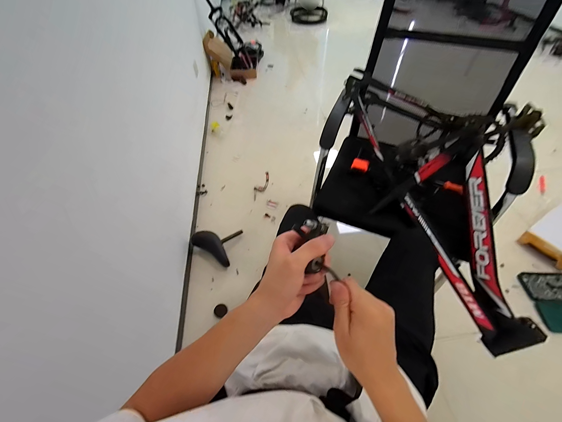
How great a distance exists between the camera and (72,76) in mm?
679

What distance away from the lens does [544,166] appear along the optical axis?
149.6cm

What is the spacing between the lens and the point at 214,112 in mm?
1949

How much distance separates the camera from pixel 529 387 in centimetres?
81.1

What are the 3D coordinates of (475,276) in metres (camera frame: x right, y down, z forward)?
(0.499, 0.168, 0.630)

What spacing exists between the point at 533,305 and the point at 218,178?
5.242 ft

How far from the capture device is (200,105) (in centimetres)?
170.4

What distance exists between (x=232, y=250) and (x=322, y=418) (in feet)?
3.101

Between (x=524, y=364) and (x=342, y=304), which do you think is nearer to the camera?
(x=342, y=304)

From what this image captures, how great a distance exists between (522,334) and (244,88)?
233.7 centimetres

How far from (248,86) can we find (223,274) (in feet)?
5.922

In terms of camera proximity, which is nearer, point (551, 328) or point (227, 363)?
point (227, 363)

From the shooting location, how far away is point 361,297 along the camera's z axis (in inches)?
11.42

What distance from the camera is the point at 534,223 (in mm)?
1174

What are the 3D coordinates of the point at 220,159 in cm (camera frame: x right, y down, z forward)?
(-39.1, -33.0, 158.4)

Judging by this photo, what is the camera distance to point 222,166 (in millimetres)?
1547

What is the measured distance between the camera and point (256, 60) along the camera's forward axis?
8.029 feet

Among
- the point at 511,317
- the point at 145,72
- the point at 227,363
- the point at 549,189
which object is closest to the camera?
the point at 227,363

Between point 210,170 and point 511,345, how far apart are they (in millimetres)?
1491

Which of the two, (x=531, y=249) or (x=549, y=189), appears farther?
(x=549, y=189)

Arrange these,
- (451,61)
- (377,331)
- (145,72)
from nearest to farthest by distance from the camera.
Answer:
(377,331), (451,61), (145,72)

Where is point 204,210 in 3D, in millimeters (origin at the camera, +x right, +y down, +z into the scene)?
(-427, -1, 1362)

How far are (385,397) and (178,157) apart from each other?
1.321 m
